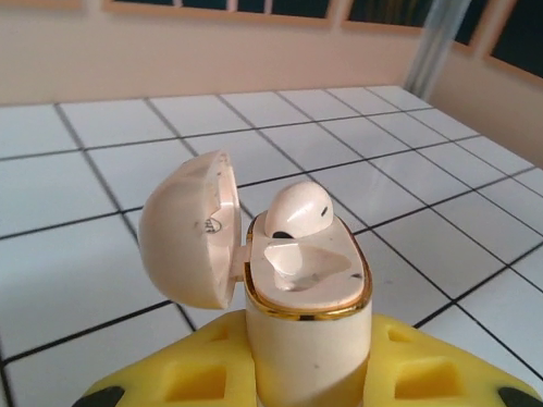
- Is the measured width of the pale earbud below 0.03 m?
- yes
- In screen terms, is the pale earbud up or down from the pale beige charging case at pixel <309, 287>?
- up
